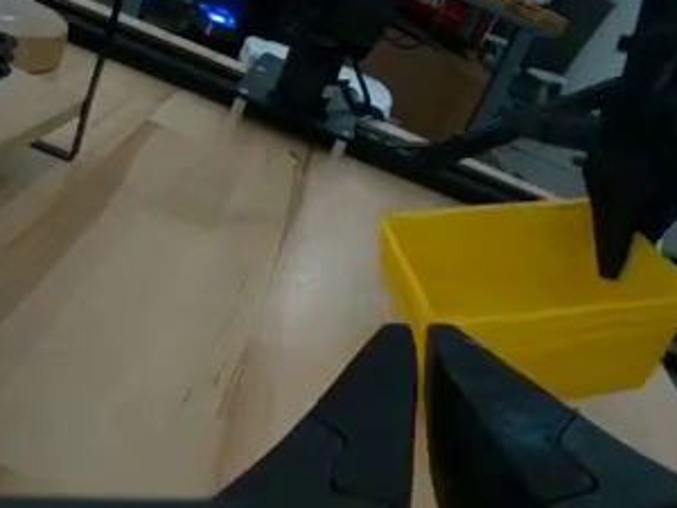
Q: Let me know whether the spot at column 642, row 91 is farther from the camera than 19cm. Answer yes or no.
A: yes
